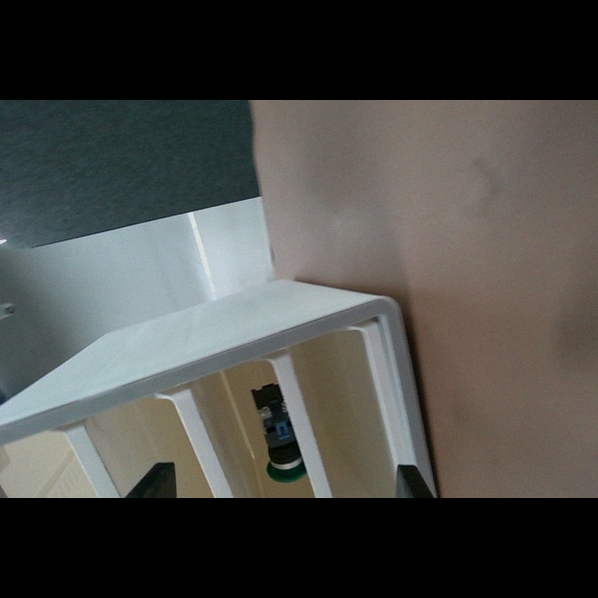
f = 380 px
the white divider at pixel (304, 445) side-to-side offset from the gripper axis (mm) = right 7
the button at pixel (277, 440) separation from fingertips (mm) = 138
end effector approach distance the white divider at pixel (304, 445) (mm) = 104
